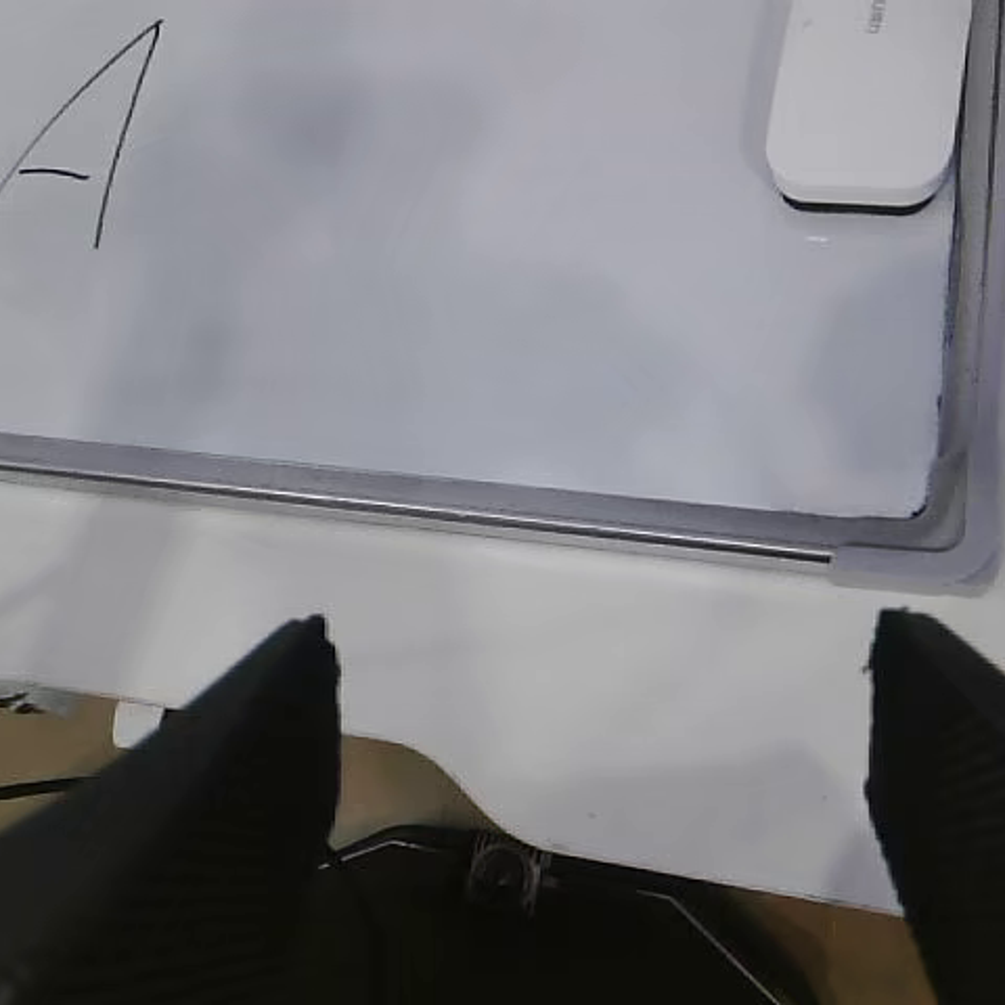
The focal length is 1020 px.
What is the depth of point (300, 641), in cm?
11.0
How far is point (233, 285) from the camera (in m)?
0.424
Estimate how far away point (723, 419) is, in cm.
35.6
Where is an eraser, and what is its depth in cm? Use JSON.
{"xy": [872, 97], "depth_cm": 35.9}
